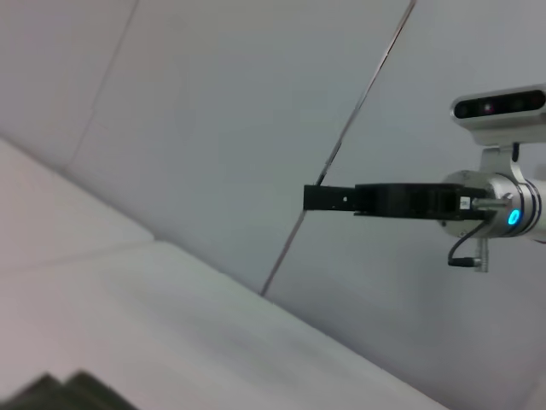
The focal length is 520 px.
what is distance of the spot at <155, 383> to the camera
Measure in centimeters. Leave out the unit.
42.1

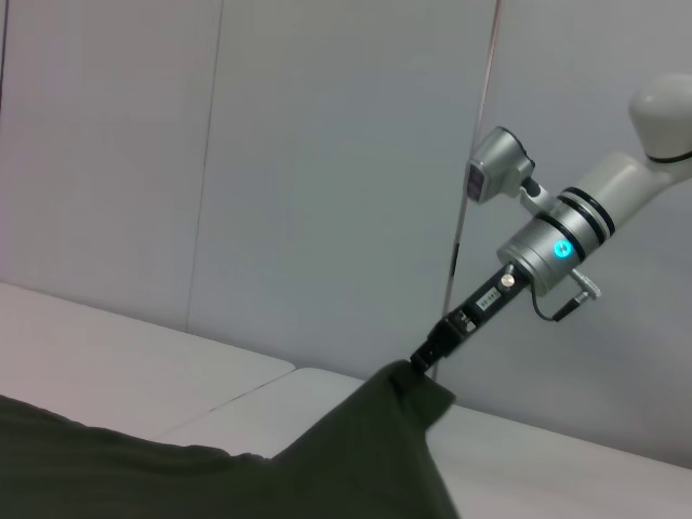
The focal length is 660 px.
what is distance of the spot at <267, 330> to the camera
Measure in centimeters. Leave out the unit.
85.8

